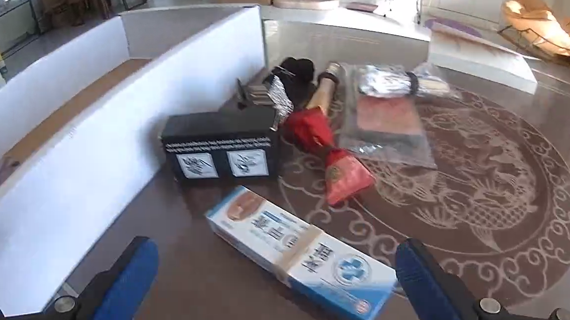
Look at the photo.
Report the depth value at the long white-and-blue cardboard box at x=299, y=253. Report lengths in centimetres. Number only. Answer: 19.0
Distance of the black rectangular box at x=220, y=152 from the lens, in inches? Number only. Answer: 9.9
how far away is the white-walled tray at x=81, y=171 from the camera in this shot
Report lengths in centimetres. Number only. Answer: 20.8
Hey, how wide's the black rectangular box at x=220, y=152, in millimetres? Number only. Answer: 59
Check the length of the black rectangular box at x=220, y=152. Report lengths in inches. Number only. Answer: 3.9
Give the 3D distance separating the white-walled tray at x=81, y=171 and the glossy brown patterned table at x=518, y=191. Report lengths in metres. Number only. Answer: 0.395
